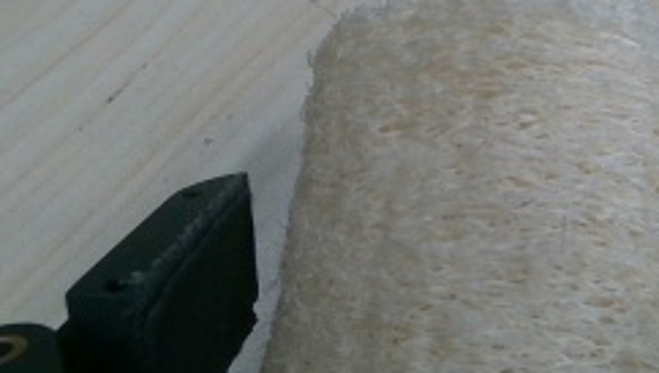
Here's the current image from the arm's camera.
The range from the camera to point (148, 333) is 6.7 cm.
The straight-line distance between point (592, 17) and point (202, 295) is 5.9 cm.
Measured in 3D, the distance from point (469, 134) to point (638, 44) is 2.3 cm.
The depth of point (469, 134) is 6.5 cm.
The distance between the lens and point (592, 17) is 6.6 cm.
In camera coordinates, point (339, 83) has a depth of 6.6 cm.
